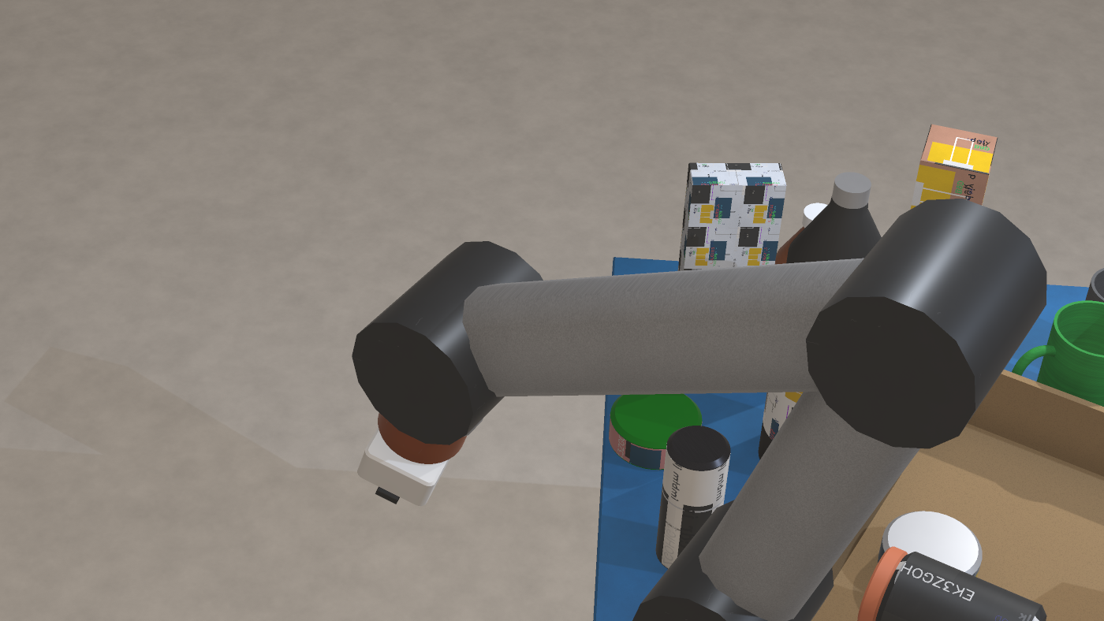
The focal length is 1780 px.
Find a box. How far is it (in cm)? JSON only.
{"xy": [732, 215], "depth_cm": 172.7}
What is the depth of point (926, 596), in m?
1.419
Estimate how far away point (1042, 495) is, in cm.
162.2
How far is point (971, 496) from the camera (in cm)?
161.7
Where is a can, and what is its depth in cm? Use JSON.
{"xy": [690, 487], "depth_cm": 146.5}
